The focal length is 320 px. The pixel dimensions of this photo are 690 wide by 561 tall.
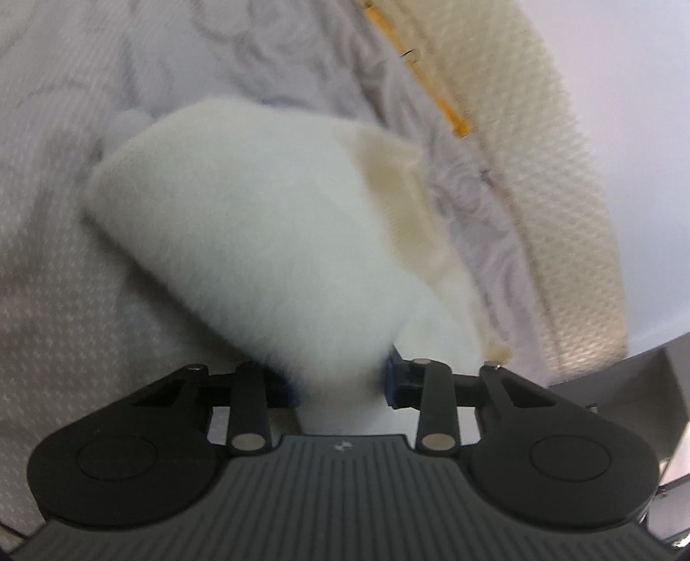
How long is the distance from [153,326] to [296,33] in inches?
17.11

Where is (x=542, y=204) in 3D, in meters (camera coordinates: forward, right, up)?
(0.934, 0.670, 0.223)

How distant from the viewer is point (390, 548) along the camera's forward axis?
0.115ft

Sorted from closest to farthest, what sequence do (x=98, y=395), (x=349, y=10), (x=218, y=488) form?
(x=218, y=488) < (x=98, y=395) < (x=349, y=10)

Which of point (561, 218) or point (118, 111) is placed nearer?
point (118, 111)

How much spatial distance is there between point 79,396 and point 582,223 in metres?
1.27

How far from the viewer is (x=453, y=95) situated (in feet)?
2.87

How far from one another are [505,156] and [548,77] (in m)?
0.32

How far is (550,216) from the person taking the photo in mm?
940

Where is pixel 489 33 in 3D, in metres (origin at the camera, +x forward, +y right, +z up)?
(0.731, 0.451, 0.734)

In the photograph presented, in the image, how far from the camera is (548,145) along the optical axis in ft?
2.75

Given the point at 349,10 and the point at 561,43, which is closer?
the point at 349,10

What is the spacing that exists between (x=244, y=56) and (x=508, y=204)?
936 mm

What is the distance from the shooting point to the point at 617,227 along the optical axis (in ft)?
2.80

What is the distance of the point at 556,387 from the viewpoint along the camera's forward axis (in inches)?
48.43

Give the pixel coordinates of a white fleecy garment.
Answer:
(259,233)

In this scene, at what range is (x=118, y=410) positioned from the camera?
2.46 inches

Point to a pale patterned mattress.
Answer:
[65, 259]

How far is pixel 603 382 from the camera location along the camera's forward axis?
44.64 inches
